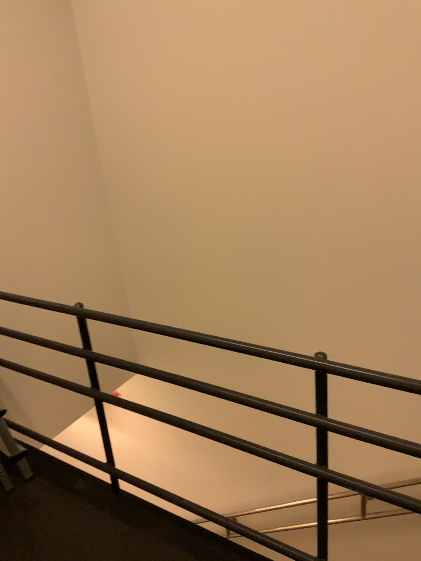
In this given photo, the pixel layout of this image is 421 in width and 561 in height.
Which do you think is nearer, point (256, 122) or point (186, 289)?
point (256, 122)

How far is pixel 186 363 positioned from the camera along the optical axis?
329cm

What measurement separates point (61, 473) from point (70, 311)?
95cm

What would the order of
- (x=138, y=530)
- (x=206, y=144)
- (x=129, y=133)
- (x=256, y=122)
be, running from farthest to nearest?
(x=129, y=133) > (x=206, y=144) > (x=256, y=122) > (x=138, y=530)

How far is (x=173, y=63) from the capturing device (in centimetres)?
254

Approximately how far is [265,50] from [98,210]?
4.92 feet

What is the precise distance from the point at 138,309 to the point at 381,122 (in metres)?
2.00

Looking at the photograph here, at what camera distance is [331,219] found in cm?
236

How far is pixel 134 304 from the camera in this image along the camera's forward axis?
332 centimetres

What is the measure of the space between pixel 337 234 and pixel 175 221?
103 centimetres

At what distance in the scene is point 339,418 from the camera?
8.95ft

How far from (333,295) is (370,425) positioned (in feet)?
2.52

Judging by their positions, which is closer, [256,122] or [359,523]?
[256,122]

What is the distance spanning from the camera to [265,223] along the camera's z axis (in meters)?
2.58

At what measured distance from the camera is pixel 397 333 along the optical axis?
7.73 ft

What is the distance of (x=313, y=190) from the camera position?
2.36 metres

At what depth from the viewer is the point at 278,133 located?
235 centimetres

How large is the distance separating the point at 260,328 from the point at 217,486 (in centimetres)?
149

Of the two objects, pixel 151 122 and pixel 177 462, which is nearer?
pixel 151 122

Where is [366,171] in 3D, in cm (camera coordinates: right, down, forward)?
(73, -48, 218)

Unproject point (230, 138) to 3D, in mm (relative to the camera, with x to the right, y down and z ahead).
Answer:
(111, -733, 2506)

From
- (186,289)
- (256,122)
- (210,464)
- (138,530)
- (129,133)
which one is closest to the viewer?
(138,530)

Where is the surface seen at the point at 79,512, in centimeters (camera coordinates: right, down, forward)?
(-54, 99, 194)
